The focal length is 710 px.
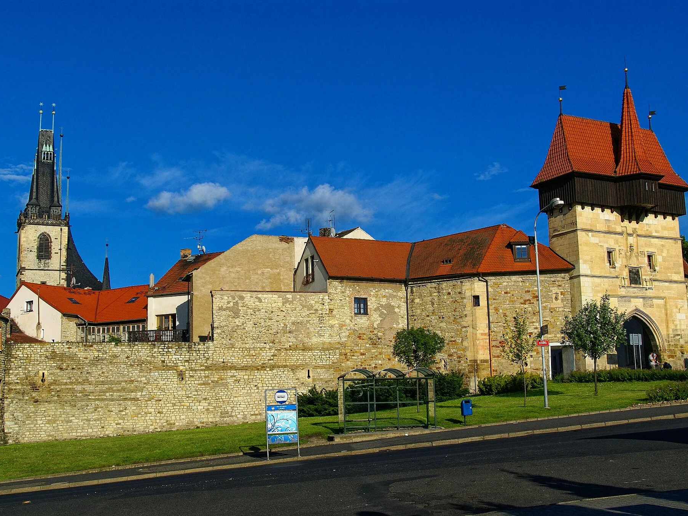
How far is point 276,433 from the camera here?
22.4 m

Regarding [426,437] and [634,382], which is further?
[634,382]

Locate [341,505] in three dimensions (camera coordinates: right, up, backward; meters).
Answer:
(-0.06, -4.84, -13.83)

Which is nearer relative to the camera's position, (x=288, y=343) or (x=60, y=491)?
(x=60, y=491)

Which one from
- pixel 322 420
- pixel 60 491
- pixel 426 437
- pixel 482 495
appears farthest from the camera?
pixel 322 420

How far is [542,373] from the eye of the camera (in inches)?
1557

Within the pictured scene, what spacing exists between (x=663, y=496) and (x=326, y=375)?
29.8 m

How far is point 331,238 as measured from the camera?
47751 mm

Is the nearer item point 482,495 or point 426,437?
point 482,495

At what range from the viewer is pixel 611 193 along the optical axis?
4468cm

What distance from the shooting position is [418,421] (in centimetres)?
2865

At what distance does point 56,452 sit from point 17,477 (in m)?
6.36

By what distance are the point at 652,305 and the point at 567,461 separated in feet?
101

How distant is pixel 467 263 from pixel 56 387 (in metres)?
24.2

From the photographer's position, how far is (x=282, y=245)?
163 ft

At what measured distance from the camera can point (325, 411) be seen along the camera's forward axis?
37.5 m

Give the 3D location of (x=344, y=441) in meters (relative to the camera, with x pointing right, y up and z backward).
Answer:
(0.02, -6.66, -25.67)

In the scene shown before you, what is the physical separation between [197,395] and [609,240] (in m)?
26.6

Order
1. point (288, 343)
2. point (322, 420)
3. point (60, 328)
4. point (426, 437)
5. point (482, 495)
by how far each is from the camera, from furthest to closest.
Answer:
1. point (60, 328)
2. point (288, 343)
3. point (322, 420)
4. point (426, 437)
5. point (482, 495)

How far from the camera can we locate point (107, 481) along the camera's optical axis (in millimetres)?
20988

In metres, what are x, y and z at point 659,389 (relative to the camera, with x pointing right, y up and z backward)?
(13.36, -5.57, -29.98)

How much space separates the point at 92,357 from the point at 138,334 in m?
8.94

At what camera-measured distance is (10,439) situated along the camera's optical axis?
114 ft
